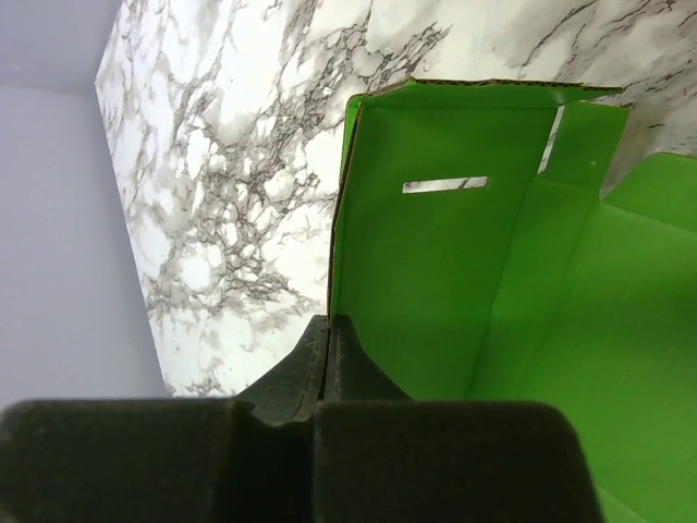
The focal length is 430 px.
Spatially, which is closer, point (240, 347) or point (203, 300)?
point (240, 347)

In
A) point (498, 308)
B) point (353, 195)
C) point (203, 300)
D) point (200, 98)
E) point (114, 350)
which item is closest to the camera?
point (353, 195)

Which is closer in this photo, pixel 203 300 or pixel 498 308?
pixel 498 308

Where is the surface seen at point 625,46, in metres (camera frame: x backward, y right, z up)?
(-0.156, 0.101, 0.080)

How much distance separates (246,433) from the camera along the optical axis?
1.57 inches

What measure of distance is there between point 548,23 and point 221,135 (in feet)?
0.94

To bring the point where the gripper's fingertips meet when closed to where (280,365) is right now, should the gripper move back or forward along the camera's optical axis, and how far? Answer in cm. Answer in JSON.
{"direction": "back", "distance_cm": 5.3}

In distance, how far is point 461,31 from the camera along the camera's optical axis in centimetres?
20.3

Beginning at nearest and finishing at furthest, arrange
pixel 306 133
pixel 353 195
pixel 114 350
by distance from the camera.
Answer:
pixel 353 195 < pixel 306 133 < pixel 114 350

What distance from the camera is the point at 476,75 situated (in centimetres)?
20.0

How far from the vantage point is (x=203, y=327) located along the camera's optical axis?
469 millimetres

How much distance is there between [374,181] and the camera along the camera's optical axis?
13.7cm

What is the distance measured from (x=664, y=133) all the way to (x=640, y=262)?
0.153 ft

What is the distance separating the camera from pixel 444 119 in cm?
14.1

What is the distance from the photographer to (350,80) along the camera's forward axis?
0.852 feet

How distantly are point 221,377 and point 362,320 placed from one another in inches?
13.49

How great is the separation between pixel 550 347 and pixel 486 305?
3.2 centimetres

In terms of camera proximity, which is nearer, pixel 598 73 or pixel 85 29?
pixel 598 73

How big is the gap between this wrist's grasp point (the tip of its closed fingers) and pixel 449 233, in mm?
56

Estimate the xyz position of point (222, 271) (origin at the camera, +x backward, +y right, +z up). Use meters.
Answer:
(-0.416, -0.125, -0.008)

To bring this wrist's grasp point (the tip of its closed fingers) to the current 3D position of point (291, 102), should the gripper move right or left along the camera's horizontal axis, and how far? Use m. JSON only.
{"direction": "left", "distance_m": 0.037}

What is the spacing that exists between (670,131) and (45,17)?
0.67 m

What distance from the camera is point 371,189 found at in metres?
0.14

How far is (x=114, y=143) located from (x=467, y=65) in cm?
57.7

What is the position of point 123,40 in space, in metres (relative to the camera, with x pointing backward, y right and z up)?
(-0.533, -0.287, 0.281)

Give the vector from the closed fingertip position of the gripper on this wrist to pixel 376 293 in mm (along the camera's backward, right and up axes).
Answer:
(-6, 15, 9)

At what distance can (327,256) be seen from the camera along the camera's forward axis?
0.975ft
